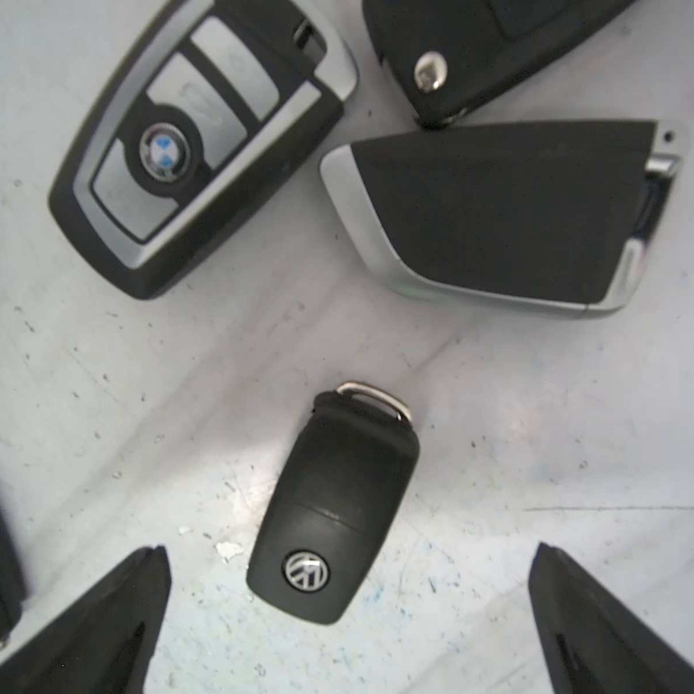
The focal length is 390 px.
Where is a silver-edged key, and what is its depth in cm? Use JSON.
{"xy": [501, 217], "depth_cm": 8.7}
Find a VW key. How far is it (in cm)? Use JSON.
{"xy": [338, 510], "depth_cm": 10.4}
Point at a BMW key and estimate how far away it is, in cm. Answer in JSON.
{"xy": [199, 150], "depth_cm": 8.6}
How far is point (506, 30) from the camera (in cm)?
7.8
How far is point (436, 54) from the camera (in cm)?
7.9
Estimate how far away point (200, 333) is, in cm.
11.4
